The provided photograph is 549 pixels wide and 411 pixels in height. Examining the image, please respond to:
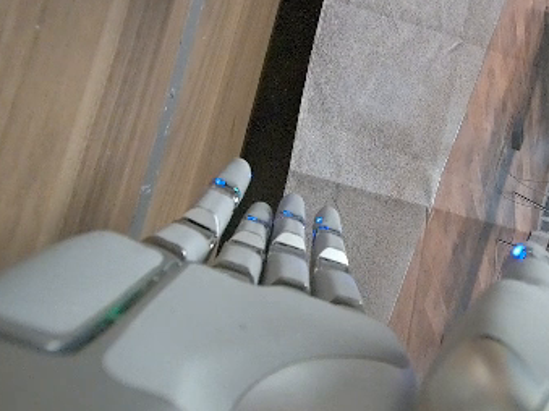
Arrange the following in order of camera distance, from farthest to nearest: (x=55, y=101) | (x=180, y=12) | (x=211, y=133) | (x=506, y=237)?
(x=506, y=237), (x=211, y=133), (x=180, y=12), (x=55, y=101)

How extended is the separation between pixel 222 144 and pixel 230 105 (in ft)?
0.129

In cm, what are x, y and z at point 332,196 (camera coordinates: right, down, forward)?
(7.5, -1.1, 44.7)

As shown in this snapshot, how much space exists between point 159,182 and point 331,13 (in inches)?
12.35

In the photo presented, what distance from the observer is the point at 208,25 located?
0.296 meters

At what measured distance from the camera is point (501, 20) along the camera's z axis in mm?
433

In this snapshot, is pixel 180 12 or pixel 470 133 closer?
pixel 180 12

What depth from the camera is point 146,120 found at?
242 millimetres

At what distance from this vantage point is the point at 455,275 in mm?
432

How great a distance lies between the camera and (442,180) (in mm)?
436

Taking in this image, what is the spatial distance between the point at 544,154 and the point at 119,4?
498 millimetres

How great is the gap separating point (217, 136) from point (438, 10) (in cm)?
33.0

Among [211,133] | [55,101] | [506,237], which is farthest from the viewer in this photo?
[506,237]

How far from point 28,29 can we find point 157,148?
0.398 ft

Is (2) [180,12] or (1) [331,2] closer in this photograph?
(2) [180,12]

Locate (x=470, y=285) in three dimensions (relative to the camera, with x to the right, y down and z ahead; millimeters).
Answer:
(257, 98, 430)

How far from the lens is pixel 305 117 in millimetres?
453

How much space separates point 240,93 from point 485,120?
12.49 inches

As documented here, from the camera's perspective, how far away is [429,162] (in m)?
0.438

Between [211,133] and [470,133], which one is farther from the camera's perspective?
[470,133]

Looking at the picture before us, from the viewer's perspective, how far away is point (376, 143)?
445 millimetres

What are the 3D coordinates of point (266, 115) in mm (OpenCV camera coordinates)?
(-7, -112, 496)

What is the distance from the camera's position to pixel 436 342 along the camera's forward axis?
17.09 inches
